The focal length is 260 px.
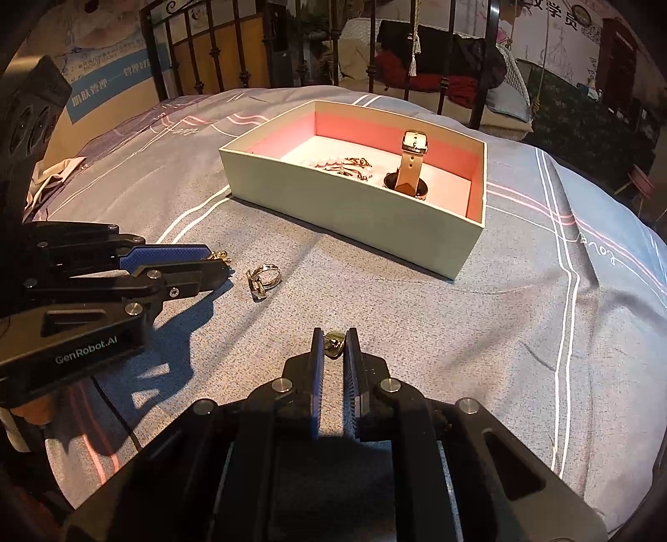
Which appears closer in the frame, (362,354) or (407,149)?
(362,354)

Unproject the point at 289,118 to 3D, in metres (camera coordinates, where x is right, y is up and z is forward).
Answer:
(-0.045, 0.157, 0.232)

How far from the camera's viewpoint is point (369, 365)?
0.300 ft

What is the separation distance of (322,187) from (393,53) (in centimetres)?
138.2

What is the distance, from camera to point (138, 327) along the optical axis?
0.068 meters

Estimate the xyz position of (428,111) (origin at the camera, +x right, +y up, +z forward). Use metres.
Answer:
(0.175, 0.288, 0.381)

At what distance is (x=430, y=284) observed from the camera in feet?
0.499

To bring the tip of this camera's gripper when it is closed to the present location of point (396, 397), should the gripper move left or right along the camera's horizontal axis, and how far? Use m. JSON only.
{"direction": "right", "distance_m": 0.019}

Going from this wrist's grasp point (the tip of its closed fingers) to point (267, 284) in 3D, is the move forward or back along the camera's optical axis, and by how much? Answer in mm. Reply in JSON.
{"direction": "forward", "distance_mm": 22}

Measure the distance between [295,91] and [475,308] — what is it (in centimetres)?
45.6

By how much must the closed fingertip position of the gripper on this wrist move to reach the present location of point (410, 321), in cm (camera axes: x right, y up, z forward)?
(4.2, 0.8, 0.5)

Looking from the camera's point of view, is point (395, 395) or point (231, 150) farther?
point (231, 150)

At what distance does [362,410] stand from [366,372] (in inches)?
0.73

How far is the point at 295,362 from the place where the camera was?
0.313ft

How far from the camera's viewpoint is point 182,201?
0.662 ft

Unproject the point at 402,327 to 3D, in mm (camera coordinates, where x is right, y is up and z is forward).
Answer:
(37, -31, 132)

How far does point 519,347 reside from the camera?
11.1 centimetres

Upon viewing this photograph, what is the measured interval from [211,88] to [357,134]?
0.882m

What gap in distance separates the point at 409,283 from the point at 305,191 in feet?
0.296

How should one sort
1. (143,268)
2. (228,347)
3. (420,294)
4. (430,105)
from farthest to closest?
(430,105)
(420,294)
(228,347)
(143,268)

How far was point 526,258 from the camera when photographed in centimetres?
16.3

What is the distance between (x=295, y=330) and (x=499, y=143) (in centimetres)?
38.2

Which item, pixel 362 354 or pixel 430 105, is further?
pixel 430 105

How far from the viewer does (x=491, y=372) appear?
105 millimetres

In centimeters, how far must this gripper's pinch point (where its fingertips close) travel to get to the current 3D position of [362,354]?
3.3

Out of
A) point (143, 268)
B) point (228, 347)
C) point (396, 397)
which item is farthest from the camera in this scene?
point (228, 347)

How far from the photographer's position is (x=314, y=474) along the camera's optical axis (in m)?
0.085
